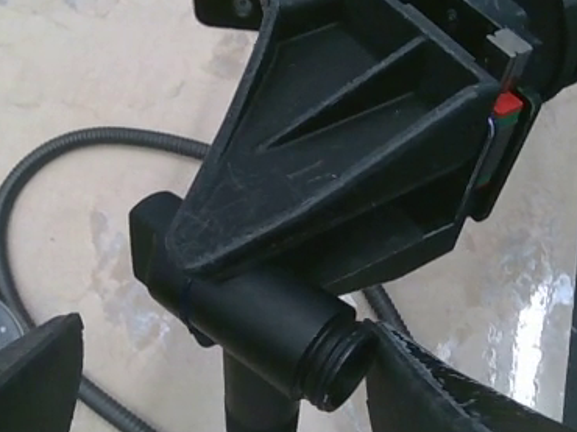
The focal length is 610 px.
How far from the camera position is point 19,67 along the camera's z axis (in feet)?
1.723

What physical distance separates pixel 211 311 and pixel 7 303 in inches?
13.20

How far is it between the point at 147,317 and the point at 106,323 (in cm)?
2.9

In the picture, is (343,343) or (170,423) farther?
(170,423)

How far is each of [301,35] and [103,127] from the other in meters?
0.356

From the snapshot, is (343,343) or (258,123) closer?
(343,343)

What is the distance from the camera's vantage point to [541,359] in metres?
0.376

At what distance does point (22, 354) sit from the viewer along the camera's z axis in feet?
0.371

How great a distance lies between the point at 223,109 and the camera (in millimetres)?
483

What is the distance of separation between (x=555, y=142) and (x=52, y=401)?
0.411m

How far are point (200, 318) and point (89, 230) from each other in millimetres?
337

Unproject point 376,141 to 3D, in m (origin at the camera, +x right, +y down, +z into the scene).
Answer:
(0.020, -0.017, 0.143)

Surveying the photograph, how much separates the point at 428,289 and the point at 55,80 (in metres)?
0.353

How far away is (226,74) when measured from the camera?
49.9 cm

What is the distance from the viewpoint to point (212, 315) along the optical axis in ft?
0.426

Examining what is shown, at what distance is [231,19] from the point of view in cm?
25.1

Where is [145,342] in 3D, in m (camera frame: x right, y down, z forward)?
(-0.096, 0.085, 0.401)

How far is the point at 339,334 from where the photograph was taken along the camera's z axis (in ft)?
0.406

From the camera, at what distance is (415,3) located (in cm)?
16.6

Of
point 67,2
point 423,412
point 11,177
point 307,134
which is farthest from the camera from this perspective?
point 67,2

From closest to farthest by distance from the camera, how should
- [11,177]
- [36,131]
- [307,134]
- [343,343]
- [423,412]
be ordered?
[423,412]
[343,343]
[307,134]
[11,177]
[36,131]

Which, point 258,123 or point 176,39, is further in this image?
point 176,39

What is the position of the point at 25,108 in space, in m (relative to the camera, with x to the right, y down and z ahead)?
(-0.222, -0.091, 0.504)
